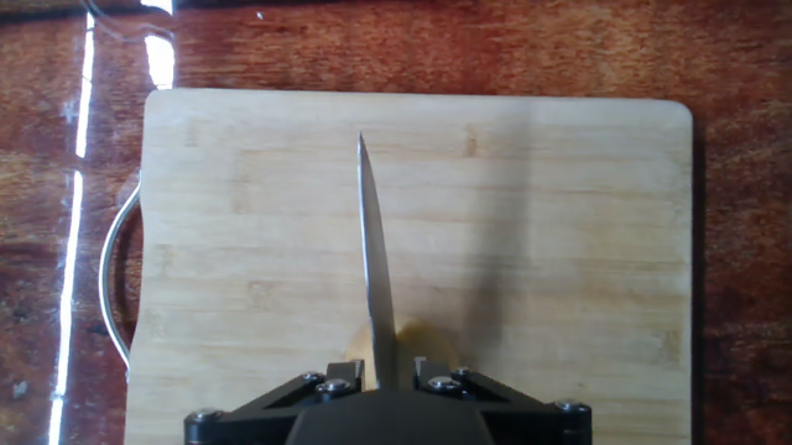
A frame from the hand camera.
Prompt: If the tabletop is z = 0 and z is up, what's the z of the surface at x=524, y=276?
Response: about 1.7 cm

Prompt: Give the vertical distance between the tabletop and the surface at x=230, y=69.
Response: about 0.0 cm

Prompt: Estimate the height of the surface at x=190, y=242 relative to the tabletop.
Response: about 1.7 cm

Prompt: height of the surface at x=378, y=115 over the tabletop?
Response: about 1.7 cm

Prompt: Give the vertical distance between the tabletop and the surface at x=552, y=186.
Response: about 1.8 cm

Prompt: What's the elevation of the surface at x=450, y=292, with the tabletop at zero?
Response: about 1.7 cm

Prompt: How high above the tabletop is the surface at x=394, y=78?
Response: about 0.0 cm

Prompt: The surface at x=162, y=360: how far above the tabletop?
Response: about 1.6 cm

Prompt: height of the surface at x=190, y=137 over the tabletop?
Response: about 1.8 cm

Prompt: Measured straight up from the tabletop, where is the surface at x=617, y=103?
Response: about 1.8 cm

